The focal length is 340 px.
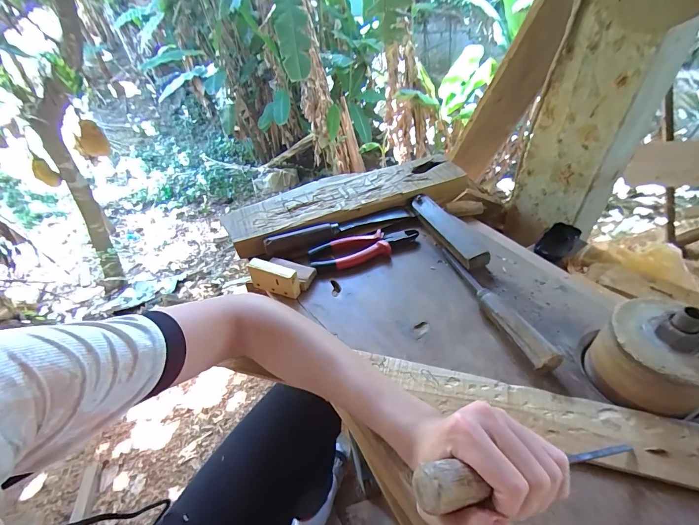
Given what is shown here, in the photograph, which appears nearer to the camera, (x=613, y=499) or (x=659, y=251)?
(x=613, y=499)

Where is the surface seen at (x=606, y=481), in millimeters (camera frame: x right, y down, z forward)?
(232, 199, 309)

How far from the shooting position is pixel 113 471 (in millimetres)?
1093

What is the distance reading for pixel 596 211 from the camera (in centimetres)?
71.6

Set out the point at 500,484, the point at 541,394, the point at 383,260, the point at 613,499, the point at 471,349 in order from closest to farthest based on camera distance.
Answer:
the point at 500,484 < the point at 613,499 < the point at 541,394 < the point at 471,349 < the point at 383,260

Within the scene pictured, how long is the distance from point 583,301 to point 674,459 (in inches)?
7.92

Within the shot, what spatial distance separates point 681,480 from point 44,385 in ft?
1.72

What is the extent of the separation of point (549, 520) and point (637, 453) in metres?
0.11

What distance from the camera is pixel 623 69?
0.53 meters

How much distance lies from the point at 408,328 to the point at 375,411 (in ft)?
0.51

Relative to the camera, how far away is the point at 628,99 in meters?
0.54

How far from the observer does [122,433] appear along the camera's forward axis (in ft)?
3.98

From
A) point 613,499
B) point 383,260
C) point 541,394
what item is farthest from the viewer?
point 383,260

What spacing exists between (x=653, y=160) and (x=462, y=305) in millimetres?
1636

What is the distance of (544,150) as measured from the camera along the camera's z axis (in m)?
0.69

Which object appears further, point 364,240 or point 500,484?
point 364,240

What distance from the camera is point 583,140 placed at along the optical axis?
2.031 feet

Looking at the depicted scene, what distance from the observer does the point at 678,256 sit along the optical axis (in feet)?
1.79

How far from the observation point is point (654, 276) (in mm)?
570

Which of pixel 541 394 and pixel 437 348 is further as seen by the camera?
pixel 437 348

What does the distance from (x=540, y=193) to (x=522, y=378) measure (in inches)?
19.52

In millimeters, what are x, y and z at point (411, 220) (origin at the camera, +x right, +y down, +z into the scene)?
(112, -76, 615)

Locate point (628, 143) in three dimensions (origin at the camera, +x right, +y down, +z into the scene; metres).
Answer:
(0.499, -0.213, 0.610)
